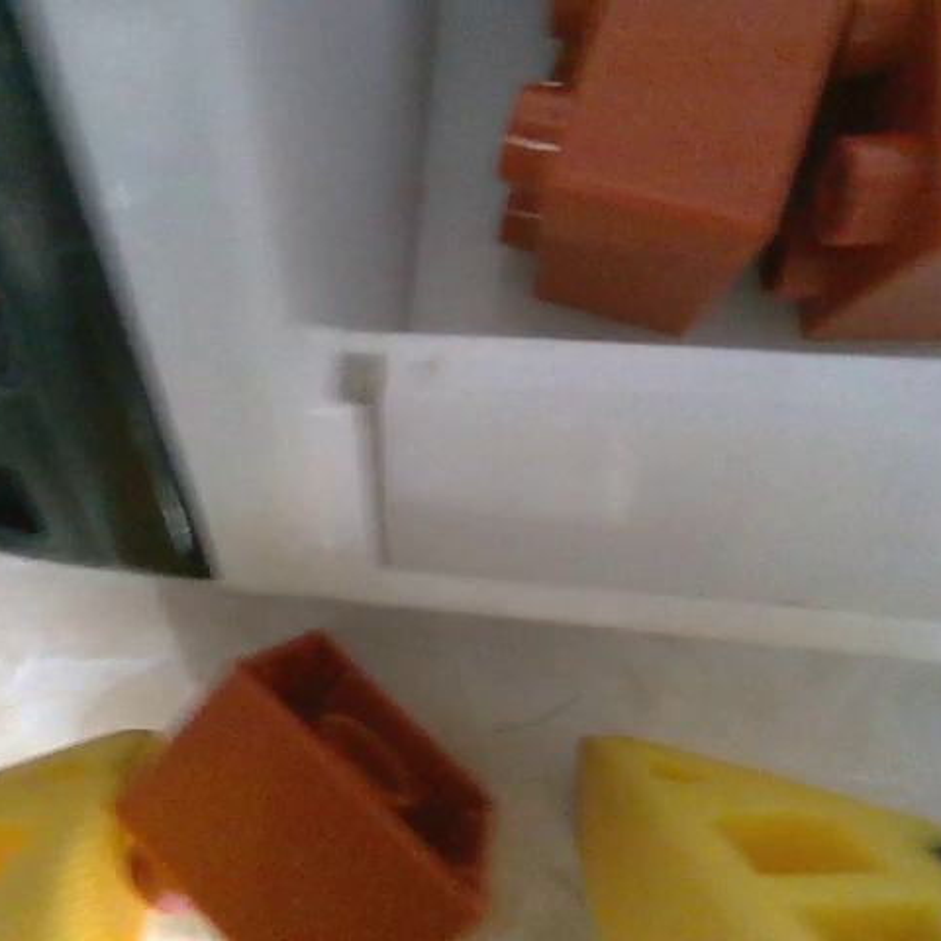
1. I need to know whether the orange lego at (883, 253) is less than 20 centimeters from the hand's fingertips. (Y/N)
Y
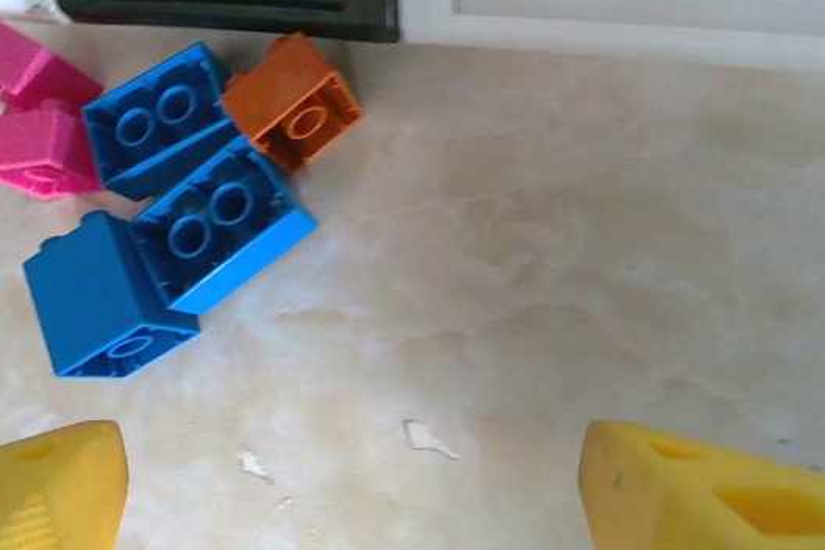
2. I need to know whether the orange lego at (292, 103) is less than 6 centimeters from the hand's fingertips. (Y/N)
N
